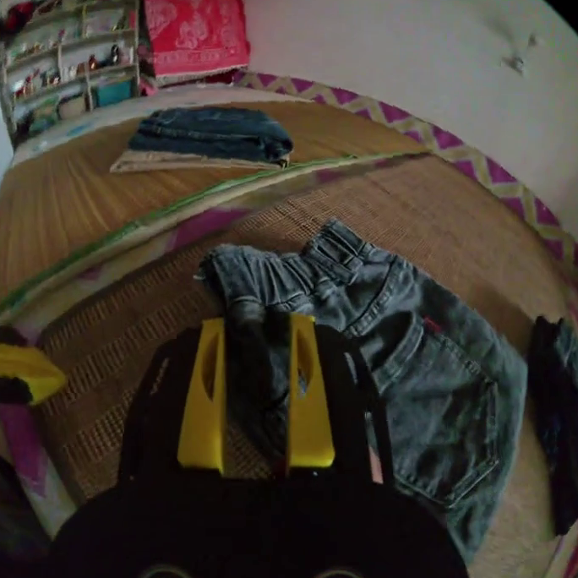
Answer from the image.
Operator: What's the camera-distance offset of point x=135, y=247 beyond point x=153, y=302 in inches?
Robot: Close to 2.5 inches.
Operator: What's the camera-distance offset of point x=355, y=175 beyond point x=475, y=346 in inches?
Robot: Close to 16.0 inches.
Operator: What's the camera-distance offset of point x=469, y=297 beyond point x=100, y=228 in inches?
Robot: Close to 2.9 inches.
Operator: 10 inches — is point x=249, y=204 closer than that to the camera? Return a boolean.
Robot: false
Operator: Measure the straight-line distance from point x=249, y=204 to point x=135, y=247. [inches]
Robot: About 9.3 inches.
